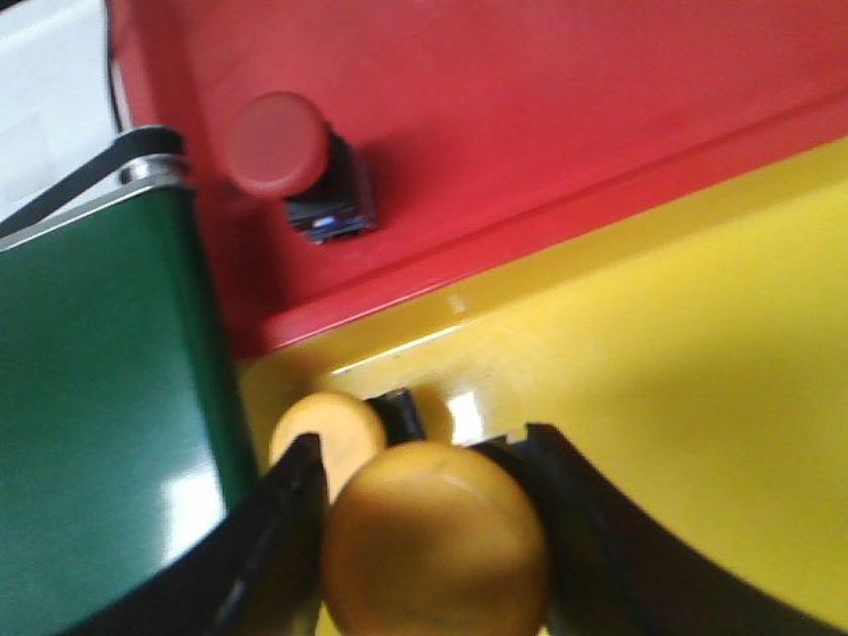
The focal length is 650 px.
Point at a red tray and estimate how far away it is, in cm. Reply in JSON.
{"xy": [517, 126], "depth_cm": 29.3}
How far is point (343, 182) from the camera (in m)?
0.27
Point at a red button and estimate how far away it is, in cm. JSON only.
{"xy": [278, 145], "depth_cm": 23.2}
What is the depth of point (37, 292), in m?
0.25
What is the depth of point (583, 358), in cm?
27.2
